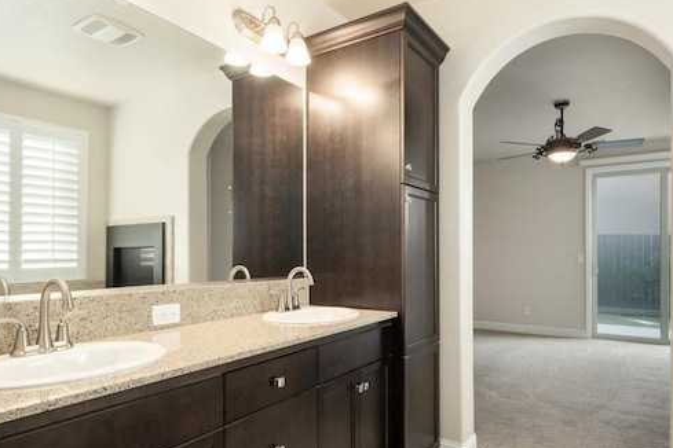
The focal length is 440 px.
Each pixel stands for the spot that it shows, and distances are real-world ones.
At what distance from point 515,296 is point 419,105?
5052 mm

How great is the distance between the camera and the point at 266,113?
247 cm

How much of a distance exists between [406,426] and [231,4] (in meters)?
2.28

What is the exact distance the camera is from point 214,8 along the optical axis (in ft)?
6.96

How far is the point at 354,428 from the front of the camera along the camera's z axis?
189cm

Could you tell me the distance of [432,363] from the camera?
2.46m

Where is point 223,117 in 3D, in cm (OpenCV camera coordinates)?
(-56, -53, 223)

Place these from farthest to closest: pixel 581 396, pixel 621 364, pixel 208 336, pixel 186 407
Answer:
pixel 621 364 > pixel 581 396 > pixel 208 336 > pixel 186 407

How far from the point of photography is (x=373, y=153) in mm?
2323

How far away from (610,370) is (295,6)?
4.51 metres

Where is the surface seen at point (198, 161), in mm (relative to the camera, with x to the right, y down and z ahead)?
(-648, -293, 2114)

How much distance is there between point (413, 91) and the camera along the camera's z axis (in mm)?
2347

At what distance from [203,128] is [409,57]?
112cm

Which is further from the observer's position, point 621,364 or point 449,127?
point 621,364

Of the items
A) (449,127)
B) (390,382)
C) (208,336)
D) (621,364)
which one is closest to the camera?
(208,336)

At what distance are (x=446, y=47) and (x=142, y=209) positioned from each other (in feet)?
6.20

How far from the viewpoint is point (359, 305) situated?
234cm

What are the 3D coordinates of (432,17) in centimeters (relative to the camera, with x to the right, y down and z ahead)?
(60, -127, 271)

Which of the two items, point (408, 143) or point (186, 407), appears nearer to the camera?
point (186, 407)

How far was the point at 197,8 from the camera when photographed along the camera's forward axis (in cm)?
204

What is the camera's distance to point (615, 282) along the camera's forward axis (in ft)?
19.2

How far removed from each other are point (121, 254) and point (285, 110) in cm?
124
